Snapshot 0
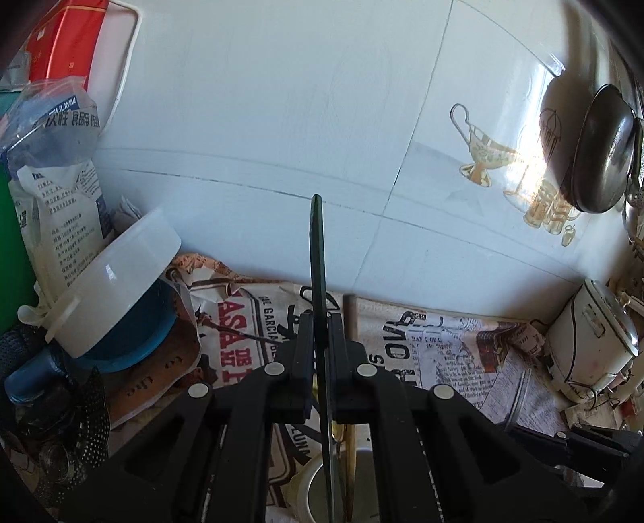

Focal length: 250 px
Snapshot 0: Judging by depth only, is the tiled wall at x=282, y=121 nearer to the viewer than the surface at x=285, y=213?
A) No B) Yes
B
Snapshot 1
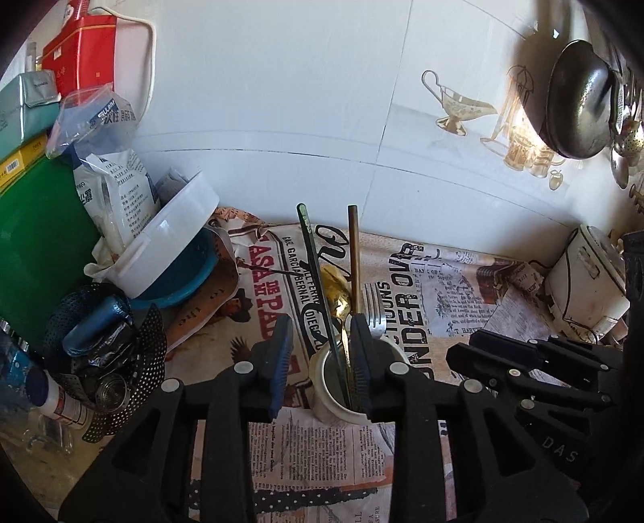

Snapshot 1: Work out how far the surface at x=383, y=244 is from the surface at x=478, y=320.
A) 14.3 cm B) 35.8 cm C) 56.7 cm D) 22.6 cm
D
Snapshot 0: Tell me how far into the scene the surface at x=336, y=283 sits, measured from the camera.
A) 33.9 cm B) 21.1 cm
A
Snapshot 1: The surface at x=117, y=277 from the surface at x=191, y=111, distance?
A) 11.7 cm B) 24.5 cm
B
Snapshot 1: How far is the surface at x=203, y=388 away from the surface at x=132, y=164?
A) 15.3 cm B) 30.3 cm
B
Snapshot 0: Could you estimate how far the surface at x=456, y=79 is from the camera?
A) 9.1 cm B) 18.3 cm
B
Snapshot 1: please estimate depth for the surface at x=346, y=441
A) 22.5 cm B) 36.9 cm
A
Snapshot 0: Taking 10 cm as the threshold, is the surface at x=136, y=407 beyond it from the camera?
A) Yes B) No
A
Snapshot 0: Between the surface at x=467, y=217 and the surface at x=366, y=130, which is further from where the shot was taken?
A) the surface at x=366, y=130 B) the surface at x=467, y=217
B
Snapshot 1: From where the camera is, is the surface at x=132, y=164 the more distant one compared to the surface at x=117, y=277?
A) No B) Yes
B
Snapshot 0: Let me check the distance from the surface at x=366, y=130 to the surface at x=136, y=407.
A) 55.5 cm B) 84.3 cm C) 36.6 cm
C
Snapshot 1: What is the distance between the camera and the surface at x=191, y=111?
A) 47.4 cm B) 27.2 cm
B
